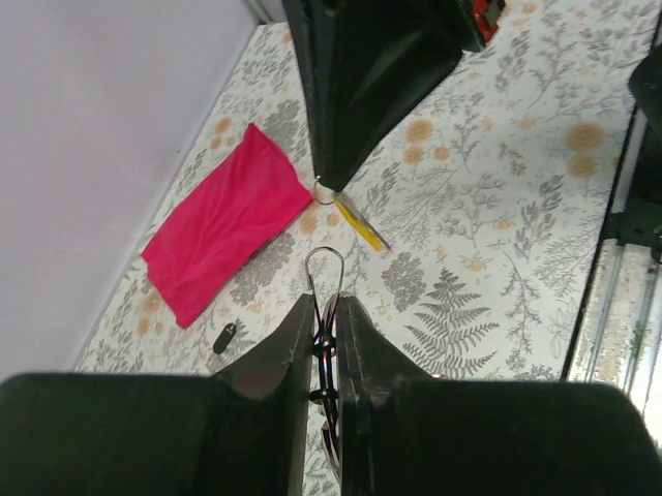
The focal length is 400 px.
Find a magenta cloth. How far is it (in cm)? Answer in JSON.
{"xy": [251, 196], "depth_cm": 64.0}
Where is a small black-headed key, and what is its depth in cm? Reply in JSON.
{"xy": [229, 331], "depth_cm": 57.6}
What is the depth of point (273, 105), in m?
0.733
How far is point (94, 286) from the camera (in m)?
0.732
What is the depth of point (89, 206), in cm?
69.2
